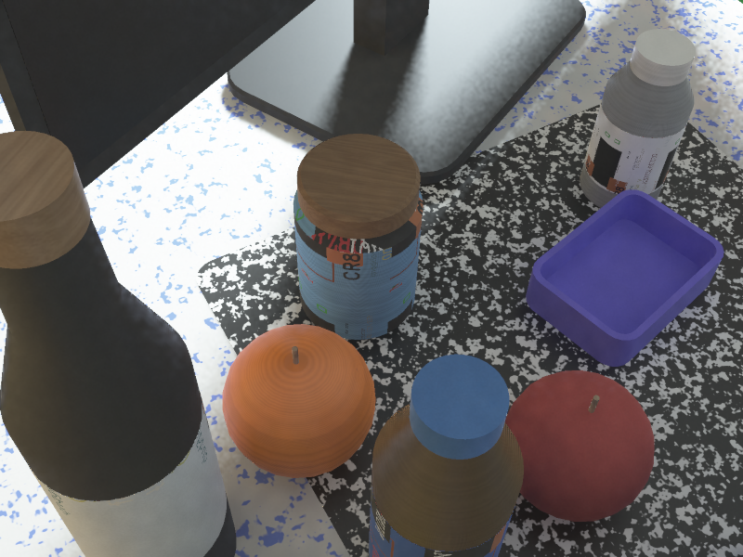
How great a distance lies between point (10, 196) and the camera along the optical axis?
206mm

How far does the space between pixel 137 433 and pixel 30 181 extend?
90 mm

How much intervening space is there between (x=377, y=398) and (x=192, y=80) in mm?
175

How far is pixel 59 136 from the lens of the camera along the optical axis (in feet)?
1.164

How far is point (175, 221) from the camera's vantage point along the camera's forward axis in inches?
20.09

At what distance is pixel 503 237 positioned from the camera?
507mm

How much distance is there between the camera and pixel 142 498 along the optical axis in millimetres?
289

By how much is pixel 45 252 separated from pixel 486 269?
12.29 inches

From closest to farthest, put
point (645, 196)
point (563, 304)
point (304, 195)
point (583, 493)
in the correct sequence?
point (583, 493), point (304, 195), point (563, 304), point (645, 196)

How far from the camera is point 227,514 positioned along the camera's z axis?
1.194 ft

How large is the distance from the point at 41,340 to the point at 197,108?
356mm

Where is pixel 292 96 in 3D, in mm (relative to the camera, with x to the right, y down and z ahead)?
(-50, -115, 563)

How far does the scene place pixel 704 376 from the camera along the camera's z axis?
452mm

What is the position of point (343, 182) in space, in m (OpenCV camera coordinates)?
(-0.013, -0.043, 0.400)

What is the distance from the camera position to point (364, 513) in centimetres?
40.3

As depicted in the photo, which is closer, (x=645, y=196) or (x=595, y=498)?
(x=595, y=498)

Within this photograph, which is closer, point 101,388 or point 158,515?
point 101,388
